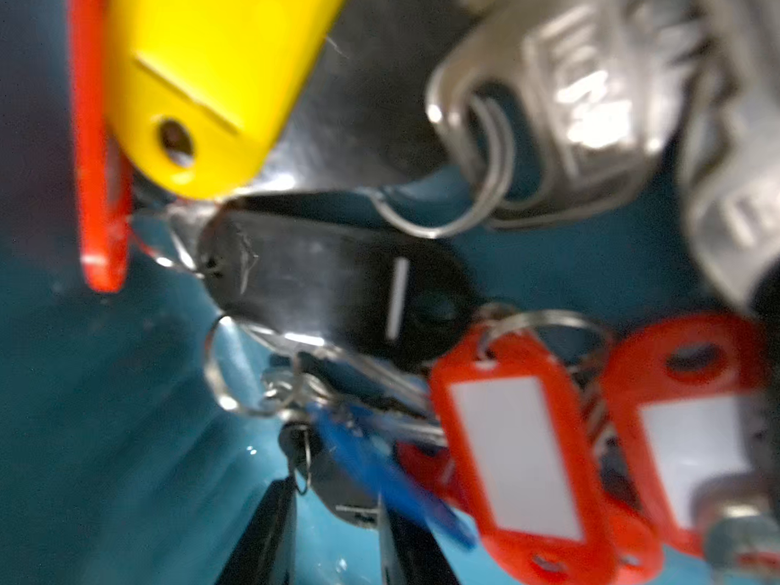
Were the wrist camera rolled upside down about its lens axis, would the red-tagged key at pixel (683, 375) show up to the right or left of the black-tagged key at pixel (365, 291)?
Left.

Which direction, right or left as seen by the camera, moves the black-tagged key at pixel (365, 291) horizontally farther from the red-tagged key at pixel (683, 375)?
Left.

